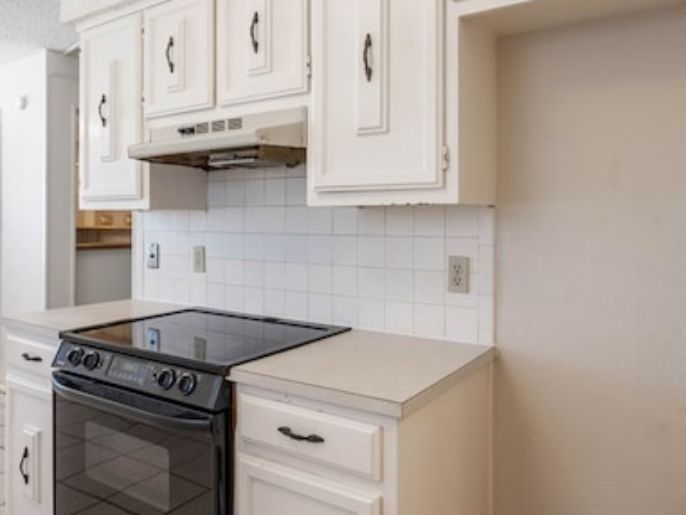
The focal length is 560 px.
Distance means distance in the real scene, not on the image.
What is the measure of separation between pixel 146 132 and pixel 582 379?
1815 mm

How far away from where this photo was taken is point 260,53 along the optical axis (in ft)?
6.06

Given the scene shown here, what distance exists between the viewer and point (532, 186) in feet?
5.68

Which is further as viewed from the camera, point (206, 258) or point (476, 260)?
point (206, 258)

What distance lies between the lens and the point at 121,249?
4530 mm

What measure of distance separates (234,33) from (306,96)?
1.32 ft

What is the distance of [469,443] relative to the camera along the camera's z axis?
1686 millimetres

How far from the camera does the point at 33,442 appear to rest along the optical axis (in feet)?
6.92

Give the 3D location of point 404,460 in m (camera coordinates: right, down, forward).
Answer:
(0.14, 0.47, 1.33)

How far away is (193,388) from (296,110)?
903 millimetres

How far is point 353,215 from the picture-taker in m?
2.07

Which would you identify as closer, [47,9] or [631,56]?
[631,56]

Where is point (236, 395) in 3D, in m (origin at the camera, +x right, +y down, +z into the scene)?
(-0.29, 0.38, 1.56)

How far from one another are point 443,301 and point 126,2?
1.74 meters

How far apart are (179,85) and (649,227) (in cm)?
166

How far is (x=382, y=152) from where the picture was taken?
64.2 inches

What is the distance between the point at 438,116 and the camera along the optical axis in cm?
153

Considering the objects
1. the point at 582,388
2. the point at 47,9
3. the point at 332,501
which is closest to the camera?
the point at 332,501

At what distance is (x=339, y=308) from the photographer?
6.96 feet

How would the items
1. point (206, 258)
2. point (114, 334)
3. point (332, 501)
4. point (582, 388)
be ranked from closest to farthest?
point (332, 501) < point (582, 388) < point (114, 334) < point (206, 258)

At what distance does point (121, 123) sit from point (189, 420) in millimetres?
1336

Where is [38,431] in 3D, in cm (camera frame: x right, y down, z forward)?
(-112, 63, 209)

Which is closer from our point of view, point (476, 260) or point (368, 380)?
point (368, 380)
